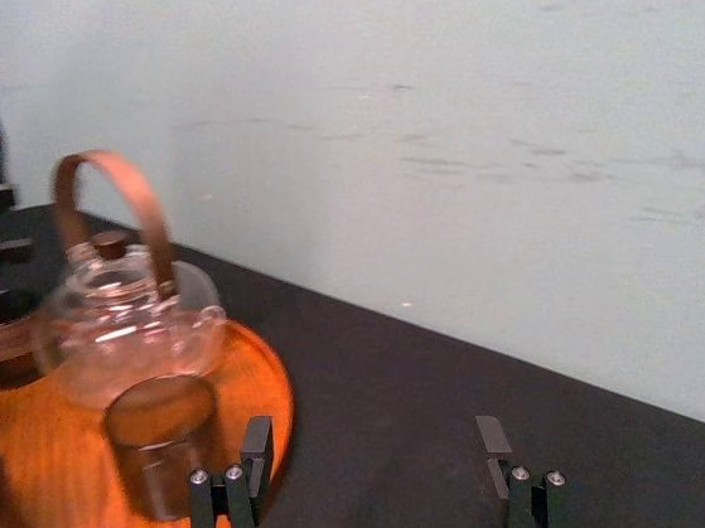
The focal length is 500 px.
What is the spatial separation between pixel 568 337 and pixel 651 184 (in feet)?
0.461

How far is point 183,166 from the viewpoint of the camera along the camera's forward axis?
2.117ft

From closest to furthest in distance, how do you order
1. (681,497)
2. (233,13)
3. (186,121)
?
(681,497) < (233,13) < (186,121)

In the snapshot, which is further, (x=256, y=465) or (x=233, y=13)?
(x=233, y=13)

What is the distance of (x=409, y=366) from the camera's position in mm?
432

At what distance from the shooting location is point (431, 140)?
0.423 m

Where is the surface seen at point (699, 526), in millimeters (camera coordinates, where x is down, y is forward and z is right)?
(155, 283, 205)

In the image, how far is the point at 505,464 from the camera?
0.156m

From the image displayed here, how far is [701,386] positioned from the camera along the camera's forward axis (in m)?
0.364

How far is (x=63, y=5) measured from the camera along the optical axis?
666 millimetres

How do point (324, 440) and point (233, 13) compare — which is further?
point (233, 13)

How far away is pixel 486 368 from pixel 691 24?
11.03 inches

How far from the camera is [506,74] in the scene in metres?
0.367

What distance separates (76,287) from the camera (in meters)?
0.376

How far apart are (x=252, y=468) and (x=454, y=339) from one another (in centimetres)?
34.0

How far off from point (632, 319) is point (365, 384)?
0.215 m

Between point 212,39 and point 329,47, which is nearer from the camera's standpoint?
point 329,47

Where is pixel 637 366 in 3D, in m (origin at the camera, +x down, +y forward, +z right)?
(0.081, 0.387, 0.226)

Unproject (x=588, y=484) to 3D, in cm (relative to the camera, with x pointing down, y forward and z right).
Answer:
(14.3, 31.2, 15.2)

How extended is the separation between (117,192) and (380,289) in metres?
0.491

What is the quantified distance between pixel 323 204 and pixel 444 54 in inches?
7.72

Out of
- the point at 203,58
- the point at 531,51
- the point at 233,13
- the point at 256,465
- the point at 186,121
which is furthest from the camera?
the point at 186,121

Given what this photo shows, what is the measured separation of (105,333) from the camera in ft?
1.164
